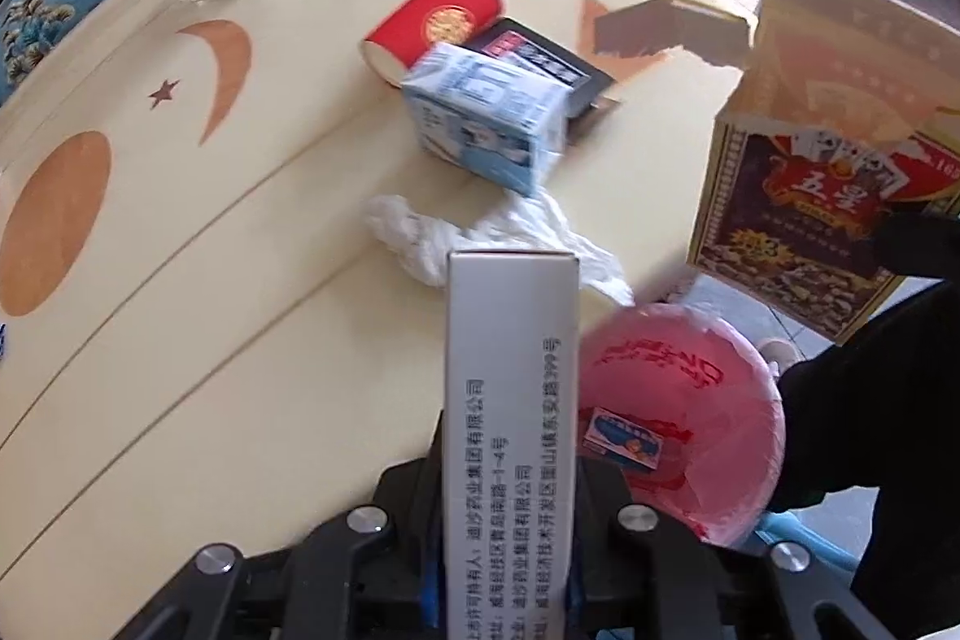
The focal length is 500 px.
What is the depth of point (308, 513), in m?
0.253
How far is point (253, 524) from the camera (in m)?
0.251
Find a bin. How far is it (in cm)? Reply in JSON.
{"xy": [683, 424], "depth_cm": 64.9}
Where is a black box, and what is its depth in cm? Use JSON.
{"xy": [545, 58], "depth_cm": 29.9}
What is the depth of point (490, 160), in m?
0.276
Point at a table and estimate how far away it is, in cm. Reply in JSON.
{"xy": [179, 302], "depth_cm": 29.6}
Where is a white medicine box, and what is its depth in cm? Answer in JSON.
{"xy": [510, 473], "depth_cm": 7.2}
